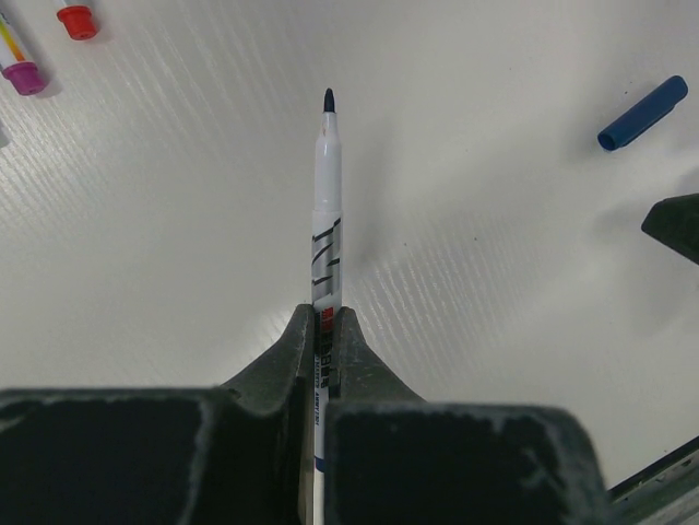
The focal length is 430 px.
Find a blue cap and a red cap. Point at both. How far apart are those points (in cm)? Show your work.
Blue cap: at (673, 90), depth ≈ 19.2 cm
Red cap: at (76, 16), depth ≈ 14.3 cm
Difference across the image ≈ 23.9 cm
Depth difference = 19.2 - 14.3 = 4.9 cm
Distance = sqrt(difference across the image^2 + depth difference^2) = sqrt(23.9^2 + 4.9^2) = 24.4 cm
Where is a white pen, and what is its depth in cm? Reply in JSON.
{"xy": [326, 267], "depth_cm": 13.4}
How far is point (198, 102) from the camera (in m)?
0.161
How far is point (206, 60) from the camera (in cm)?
15.9
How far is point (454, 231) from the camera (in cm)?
19.4
